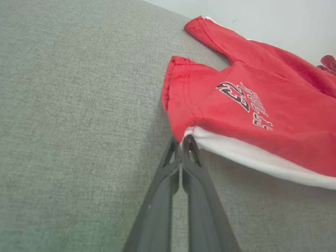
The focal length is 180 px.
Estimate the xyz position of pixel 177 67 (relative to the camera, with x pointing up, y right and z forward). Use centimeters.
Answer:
(6.7, 1.1, 20.7)

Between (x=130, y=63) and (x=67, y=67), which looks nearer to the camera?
(x=67, y=67)

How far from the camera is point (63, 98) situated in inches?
5.66

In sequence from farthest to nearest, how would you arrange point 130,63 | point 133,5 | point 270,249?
point 133,5 → point 130,63 → point 270,249

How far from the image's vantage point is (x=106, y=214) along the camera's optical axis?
0.109 meters

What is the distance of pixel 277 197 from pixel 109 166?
14.9cm

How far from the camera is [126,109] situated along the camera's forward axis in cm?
15.5

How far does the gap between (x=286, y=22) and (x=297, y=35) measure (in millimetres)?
67

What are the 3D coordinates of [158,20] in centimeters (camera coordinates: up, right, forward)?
(16.8, -1.4, 29.0)

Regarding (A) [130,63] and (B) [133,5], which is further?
(B) [133,5]

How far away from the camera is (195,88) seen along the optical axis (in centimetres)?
18.3

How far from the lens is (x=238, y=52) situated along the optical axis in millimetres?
273

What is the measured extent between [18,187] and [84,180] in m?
0.035

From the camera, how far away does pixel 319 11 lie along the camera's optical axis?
53.7 centimetres

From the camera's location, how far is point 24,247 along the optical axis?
0.089 metres

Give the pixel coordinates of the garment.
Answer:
(274, 116)

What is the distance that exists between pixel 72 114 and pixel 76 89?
26 mm

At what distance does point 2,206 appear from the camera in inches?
3.78
